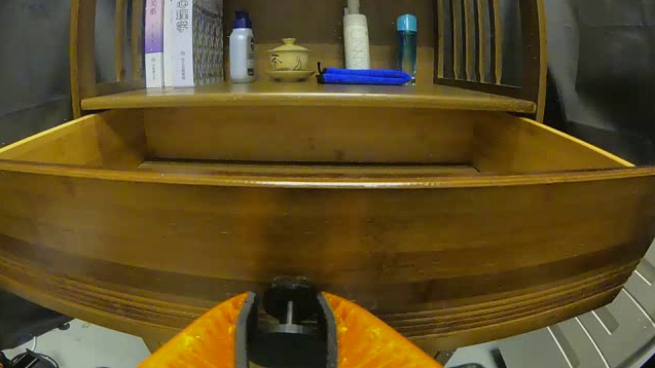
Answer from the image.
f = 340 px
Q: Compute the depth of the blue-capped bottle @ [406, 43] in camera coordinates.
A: 526 millimeters
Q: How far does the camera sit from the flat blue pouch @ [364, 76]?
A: 485 millimeters
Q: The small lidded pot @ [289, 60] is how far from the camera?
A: 510 millimeters
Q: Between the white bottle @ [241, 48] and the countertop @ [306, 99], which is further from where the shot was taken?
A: The white bottle
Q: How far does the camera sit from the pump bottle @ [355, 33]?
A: 525 millimeters
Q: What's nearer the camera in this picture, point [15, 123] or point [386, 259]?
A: Point [386, 259]
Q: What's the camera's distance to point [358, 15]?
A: 516 millimeters
